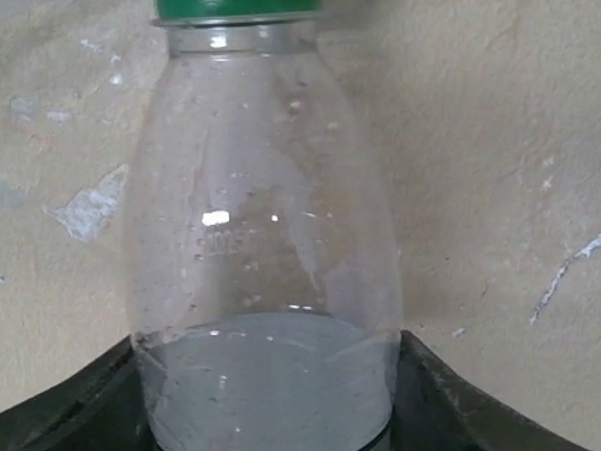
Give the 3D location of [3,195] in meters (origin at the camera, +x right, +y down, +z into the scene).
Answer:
(-0.087, -0.009, 0.178)

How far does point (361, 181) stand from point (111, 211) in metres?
0.088

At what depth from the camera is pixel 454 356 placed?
0.170 m

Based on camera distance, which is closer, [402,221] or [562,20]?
[562,20]

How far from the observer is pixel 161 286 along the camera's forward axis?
11.1cm

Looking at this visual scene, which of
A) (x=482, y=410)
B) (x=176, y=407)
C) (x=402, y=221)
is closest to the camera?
(x=482, y=410)

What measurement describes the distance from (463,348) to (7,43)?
14.8cm

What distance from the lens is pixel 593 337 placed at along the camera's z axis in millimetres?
160

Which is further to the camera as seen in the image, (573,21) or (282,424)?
(573,21)

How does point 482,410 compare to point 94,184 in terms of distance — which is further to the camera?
point 94,184

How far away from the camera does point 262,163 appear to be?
0.105 metres

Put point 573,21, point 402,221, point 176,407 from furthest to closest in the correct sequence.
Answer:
point 402,221 > point 573,21 > point 176,407

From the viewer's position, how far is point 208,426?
111 millimetres

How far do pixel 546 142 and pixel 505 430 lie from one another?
3.29 inches

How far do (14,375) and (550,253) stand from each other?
17.3 cm

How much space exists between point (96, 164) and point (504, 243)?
0.112 meters

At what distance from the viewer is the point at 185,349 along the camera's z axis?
11.0 centimetres

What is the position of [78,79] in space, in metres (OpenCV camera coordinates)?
(-0.058, -0.038, 0.161)

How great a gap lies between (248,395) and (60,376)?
116 millimetres

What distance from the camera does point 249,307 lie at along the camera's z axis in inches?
4.21

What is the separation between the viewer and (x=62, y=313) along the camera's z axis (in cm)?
19.0

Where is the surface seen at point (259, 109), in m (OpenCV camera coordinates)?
(-0.007, -0.020, 0.106)

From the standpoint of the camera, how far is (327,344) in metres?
0.110
